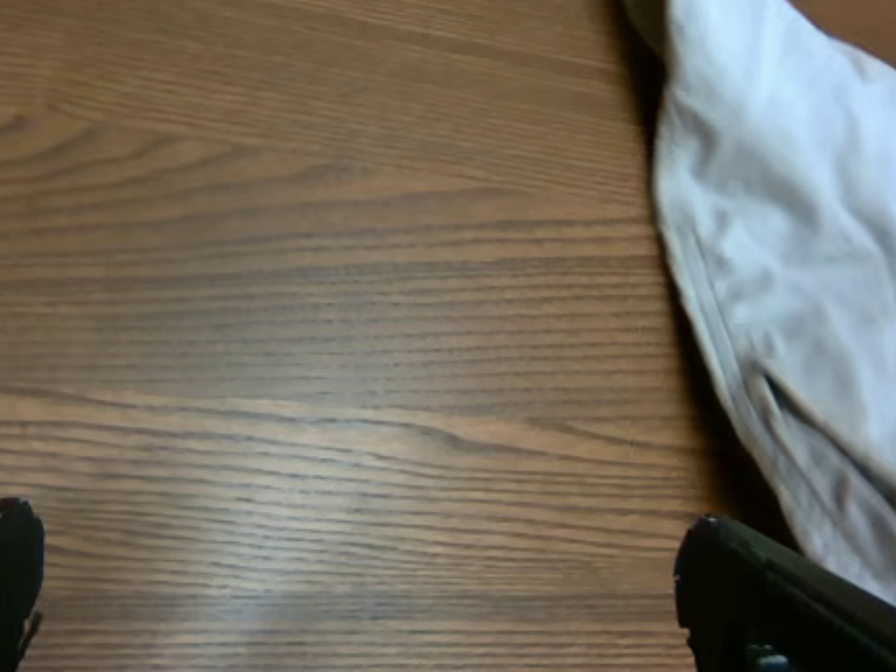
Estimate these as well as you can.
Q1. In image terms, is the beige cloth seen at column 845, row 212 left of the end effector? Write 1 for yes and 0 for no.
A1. 0

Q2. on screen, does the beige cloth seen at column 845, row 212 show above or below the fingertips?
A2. above

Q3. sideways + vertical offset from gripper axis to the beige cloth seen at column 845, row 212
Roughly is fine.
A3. right by 0.25 metres; down by 0.04 metres

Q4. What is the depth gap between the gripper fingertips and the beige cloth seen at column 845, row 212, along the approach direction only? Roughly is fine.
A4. 0.27 metres

